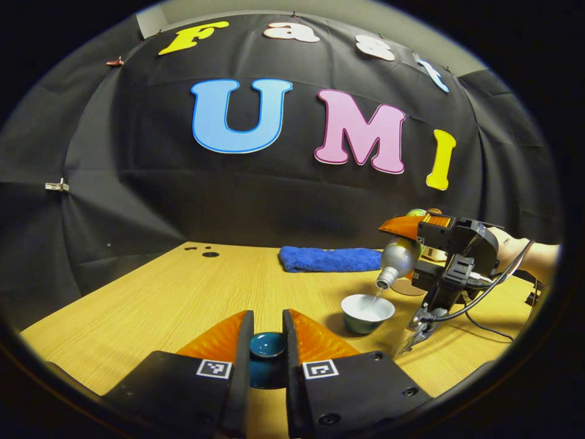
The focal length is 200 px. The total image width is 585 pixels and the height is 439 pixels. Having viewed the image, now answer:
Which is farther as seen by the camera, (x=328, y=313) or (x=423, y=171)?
(x=423, y=171)

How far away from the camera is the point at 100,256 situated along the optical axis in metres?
0.409

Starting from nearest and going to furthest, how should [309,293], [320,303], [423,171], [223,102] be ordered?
[320,303] → [309,293] → [223,102] → [423,171]

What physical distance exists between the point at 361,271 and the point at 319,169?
37.8 cm

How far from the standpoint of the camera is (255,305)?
0.299 meters

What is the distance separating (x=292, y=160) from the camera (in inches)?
23.27

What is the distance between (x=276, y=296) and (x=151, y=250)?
0.544 meters

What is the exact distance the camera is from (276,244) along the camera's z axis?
2.219ft

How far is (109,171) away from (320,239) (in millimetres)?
812

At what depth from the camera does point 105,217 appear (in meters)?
0.427

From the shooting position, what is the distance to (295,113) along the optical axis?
1.806 feet

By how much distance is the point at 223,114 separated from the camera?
0.504m

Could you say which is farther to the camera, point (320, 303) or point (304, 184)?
point (304, 184)

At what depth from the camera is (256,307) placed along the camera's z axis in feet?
0.956

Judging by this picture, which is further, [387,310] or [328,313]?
[328,313]

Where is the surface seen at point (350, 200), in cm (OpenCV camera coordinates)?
(20.4, -7.6, 65.8)

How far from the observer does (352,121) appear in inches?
22.77

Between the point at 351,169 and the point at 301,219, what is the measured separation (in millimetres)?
262

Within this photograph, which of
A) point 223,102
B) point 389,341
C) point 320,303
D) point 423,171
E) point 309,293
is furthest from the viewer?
point 423,171

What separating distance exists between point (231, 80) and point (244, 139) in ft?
0.872

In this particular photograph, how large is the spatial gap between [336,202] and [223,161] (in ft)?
1.304

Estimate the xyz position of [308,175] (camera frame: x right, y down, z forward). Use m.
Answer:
(0.054, -0.161, 0.613)

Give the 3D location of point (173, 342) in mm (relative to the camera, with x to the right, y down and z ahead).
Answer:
(-138, 173, 159)
